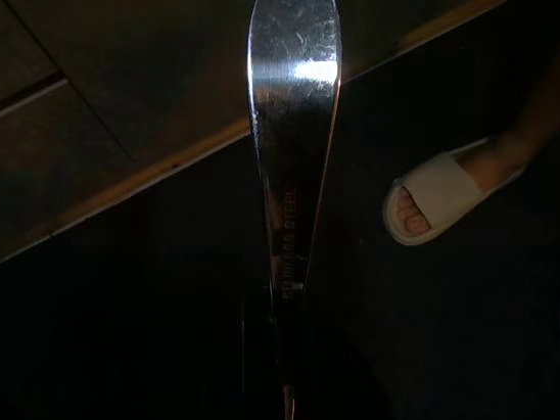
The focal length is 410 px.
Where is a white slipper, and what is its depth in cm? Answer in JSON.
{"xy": [441, 188], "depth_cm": 64.4}
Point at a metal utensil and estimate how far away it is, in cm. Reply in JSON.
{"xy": [293, 43], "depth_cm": 6.8}
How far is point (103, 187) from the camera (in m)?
0.660
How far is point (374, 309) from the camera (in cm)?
65.7
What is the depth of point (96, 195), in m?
0.675
